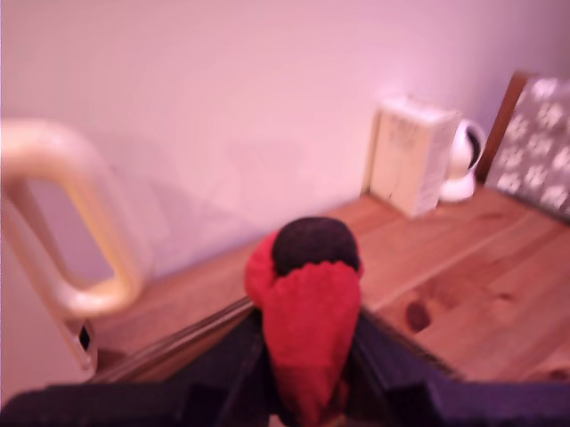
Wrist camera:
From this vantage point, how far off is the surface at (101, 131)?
0.371 m.

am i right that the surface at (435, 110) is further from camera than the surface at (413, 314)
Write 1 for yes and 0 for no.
1

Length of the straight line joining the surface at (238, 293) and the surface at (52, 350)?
0.207 m.

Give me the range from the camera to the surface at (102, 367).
0.386 m.

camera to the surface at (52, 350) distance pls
0.300 m.

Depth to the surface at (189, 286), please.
0.480 m.

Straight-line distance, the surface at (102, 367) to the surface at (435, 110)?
0.489 m.

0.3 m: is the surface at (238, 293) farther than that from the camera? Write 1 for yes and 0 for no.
1

